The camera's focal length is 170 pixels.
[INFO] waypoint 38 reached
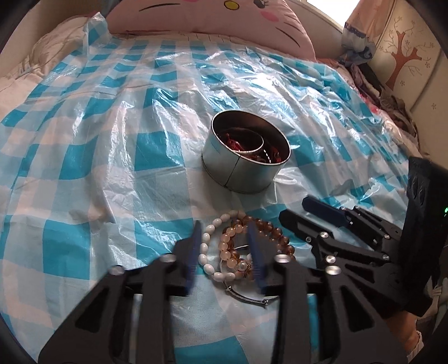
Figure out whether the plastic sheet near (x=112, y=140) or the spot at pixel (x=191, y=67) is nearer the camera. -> The plastic sheet near (x=112, y=140).
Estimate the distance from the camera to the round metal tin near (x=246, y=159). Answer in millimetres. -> 158mm.
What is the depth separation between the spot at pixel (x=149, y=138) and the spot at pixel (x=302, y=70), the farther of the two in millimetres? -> 367mm.
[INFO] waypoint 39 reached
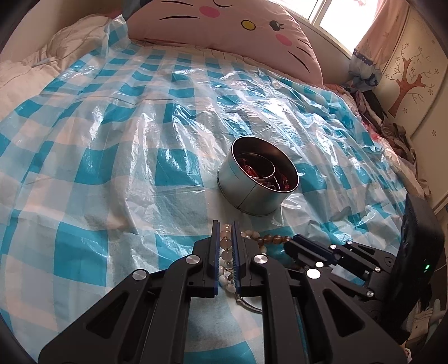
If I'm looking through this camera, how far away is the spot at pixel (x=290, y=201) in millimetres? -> 242mm.
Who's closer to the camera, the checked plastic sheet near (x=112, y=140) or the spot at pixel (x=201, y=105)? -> The checked plastic sheet near (x=112, y=140).
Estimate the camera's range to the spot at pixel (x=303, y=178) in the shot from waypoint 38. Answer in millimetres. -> 231mm.
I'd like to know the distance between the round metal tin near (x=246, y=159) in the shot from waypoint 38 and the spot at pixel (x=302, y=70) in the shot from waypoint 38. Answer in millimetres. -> 680mm.
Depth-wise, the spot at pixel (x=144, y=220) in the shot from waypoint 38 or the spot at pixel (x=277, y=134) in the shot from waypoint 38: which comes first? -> The spot at pixel (x=144, y=220) in the shot from waypoint 38.
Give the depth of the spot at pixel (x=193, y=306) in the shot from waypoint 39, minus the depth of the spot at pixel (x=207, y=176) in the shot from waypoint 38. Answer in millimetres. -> -88mm.
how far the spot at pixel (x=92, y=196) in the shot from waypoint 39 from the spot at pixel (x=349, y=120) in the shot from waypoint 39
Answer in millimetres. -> 837mm.
